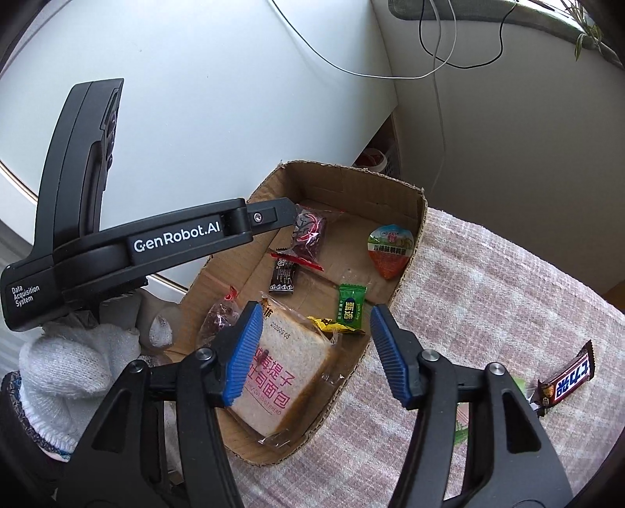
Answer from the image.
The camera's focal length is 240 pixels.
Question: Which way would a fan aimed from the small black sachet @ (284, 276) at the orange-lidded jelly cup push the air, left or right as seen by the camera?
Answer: Right.

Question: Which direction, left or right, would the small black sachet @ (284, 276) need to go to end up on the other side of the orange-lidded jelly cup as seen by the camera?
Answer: Right.

